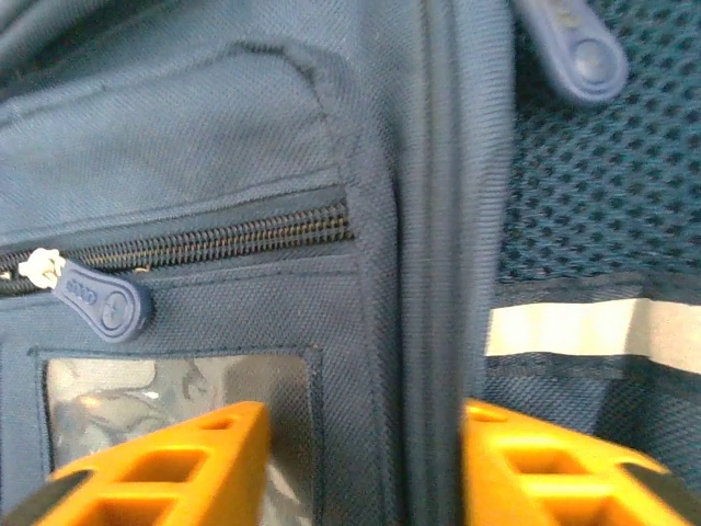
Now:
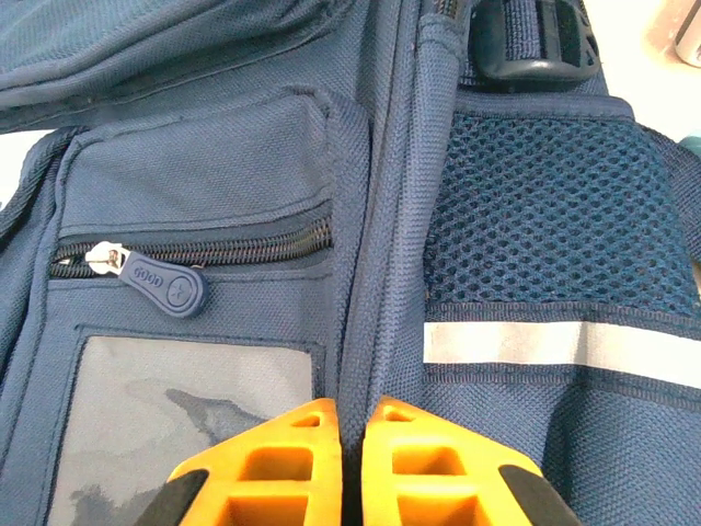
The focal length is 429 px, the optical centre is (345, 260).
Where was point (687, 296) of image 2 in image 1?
out of view
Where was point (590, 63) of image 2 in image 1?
out of view
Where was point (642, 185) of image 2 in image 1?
out of view
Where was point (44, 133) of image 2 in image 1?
out of view
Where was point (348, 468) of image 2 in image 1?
on the gripper
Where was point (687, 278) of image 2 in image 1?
out of view
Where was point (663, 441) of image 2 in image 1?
out of view
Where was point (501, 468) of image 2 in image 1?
on the gripper
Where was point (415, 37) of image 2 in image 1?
out of view
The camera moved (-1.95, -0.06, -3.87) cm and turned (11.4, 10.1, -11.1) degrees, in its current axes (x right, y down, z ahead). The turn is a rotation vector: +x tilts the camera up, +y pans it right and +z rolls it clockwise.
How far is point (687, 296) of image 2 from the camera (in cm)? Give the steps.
In image 1: out of view, so can't triangulate
Depth ≈ 9.3 cm
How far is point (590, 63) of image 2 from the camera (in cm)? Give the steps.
In image 1: out of view, so can't triangulate
Depth ≈ 11.9 cm
